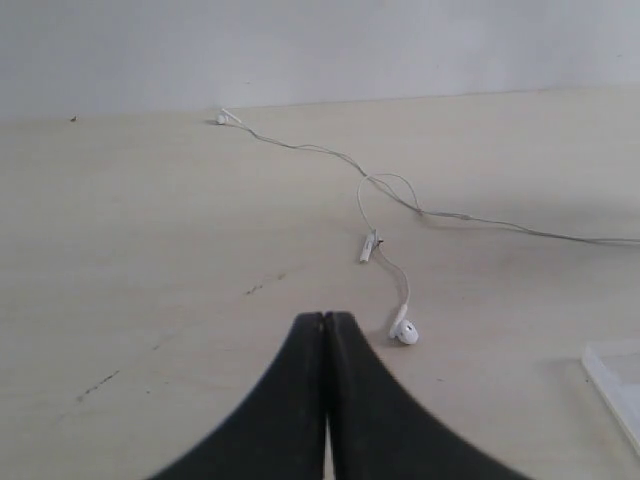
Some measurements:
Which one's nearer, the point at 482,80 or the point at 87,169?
The point at 87,169 sits closer.
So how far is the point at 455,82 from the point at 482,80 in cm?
It's about 3.8 centimeters.
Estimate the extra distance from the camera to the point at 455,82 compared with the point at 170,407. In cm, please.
by 38.4 centimeters
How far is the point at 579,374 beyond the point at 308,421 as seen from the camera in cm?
About 24.3 centimeters further away.
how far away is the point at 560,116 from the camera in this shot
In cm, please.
It's 63.0 centimeters away.
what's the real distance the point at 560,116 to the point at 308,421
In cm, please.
My estimate is 65.7 centimeters.
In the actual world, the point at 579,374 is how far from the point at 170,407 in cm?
Roughly 25.6 centimeters in a straight line.
